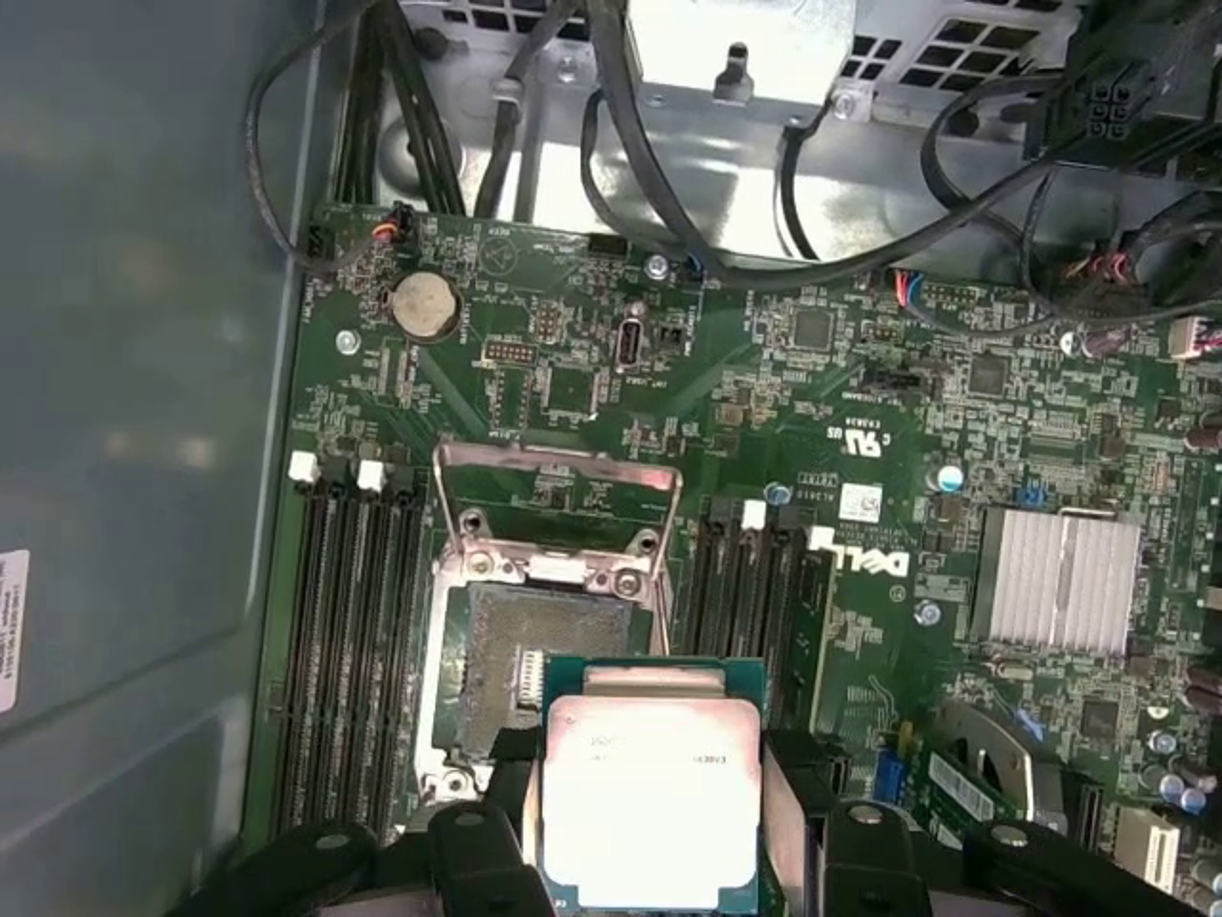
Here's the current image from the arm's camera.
### How wide should I open the fingers to get around the silver heatsink located at (1058, 574)?
approximately 4.6 cm

### Not the pixel distance, the real one: how far is the silver heatsink located at (1058, 574) from the green motherboard located at (884, 440)?
approximately 6.7 cm

